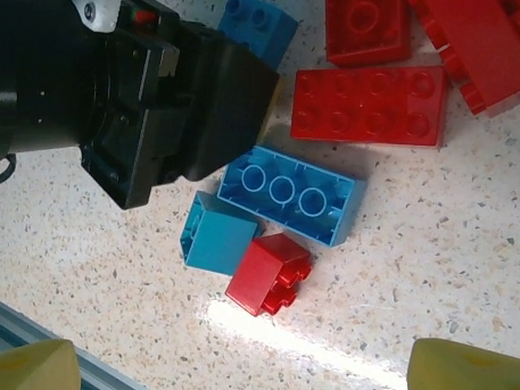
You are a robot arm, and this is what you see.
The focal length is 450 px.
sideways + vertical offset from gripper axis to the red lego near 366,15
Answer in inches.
2.1 inches right, then 2.3 inches up
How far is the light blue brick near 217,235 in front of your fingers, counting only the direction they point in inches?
4.8 inches
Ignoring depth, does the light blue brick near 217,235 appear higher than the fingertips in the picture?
yes
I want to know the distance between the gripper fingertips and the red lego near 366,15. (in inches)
6.0 inches
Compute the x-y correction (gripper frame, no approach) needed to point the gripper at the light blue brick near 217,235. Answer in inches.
0.4 inches left, then 1.7 inches down
